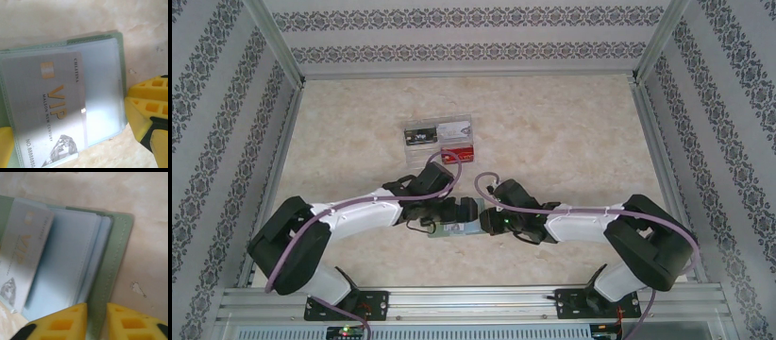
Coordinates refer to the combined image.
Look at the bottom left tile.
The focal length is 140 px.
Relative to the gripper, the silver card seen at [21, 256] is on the left.
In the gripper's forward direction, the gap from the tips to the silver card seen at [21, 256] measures 3.8 centimetres.
